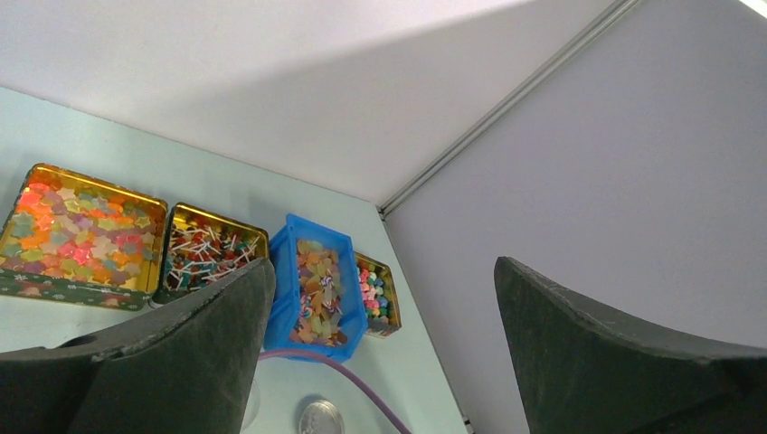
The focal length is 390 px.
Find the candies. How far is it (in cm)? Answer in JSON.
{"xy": [81, 231], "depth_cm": 54.1}
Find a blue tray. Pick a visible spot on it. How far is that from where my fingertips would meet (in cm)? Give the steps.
Where the fingertips would meet: at (379, 264), depth: about 14.9 cm
Blue tray: at (288, 271), depth: about 65.6 cm
Forward = object depth - fingertip depth = 65.6 - 14.9 = 50.7 cm
Right of the fingertips: about -16.3 cm
Down from the fingertips: about 7.3 cm
Total distance = sqrt(forward^2 + right^2 + down^2) = sqrt(50.7^2 + (-16.3)^2 + 7.3^2) = 53.8 cm
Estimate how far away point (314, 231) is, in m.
0.767
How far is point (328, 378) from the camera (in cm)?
70.5
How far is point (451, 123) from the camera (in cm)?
104.6
